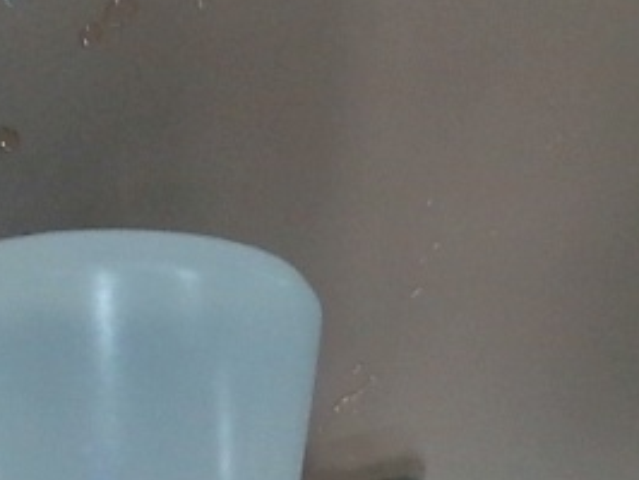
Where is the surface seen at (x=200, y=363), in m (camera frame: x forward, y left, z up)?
(0.130, 0.017, -0.018)

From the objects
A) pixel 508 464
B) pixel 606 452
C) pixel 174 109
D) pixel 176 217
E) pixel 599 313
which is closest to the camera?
pixel 174 109

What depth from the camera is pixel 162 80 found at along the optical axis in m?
0.347

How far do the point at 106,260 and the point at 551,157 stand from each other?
358 mm

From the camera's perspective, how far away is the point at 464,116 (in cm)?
42.1

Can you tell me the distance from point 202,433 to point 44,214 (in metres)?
0.246

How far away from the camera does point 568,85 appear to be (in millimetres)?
437

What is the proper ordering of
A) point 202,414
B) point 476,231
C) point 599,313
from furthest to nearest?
point 599,313 → point 476,231 → point 202,414

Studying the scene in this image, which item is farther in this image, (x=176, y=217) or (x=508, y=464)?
(x=508, y=464)

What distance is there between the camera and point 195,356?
13.0cm

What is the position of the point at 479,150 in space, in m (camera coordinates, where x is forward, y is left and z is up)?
(0.435, -0.070, 0.040)

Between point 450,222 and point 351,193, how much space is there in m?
0.060

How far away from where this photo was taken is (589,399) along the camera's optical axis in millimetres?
583

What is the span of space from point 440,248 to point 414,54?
106 millimetres

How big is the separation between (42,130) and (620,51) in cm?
25.8

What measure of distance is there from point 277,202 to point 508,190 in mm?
120

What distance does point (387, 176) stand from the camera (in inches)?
16.54

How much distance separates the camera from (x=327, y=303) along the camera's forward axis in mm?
446

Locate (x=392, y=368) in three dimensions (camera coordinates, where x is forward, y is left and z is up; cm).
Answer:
(49.2, -3.7, -6.7)

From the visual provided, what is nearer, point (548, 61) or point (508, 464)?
point (548, 61)

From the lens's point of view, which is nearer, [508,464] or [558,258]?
[558,258]

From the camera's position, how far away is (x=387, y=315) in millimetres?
469

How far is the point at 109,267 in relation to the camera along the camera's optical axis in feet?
0.420
